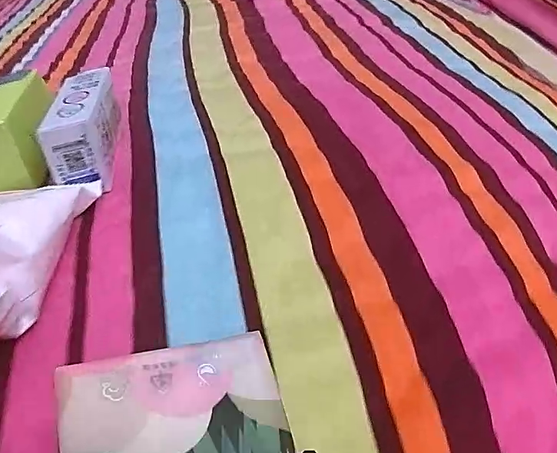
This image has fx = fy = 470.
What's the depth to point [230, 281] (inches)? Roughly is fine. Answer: 8 inches
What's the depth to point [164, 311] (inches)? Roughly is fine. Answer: 7 inches
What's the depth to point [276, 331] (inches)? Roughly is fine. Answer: 7 inches
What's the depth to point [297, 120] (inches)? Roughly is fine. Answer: 12 inches
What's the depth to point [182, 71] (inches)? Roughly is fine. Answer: 15 inches
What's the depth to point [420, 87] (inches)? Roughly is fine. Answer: 14 inches
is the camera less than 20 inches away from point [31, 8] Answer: No
